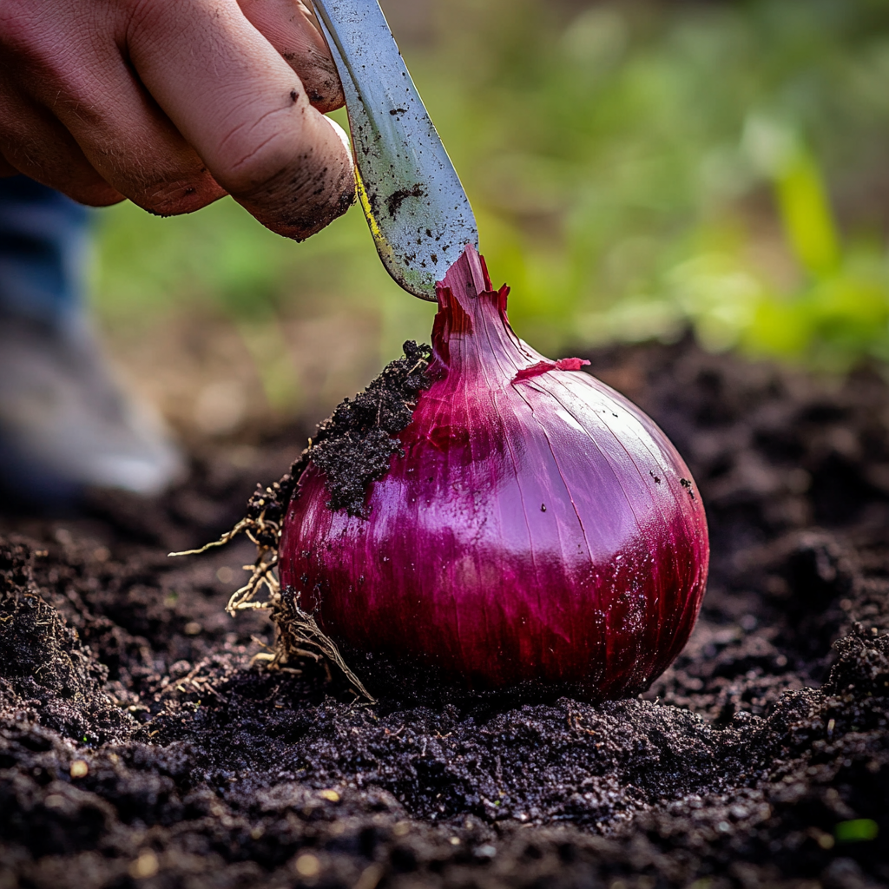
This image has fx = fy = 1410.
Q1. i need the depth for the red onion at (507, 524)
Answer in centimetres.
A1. 26.0 cm from the camera.

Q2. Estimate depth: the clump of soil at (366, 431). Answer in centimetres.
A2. The camera is 27.9 cm from the clump of soil at (366, 431).

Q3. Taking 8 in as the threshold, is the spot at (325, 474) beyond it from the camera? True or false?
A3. true

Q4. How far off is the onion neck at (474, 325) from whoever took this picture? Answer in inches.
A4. Estimated at 11.2 in.

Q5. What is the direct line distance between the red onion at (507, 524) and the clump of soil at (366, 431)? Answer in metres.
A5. I get 0.037 m.

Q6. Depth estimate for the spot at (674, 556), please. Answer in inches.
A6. Roughly 10.8 in from the viewpoint.

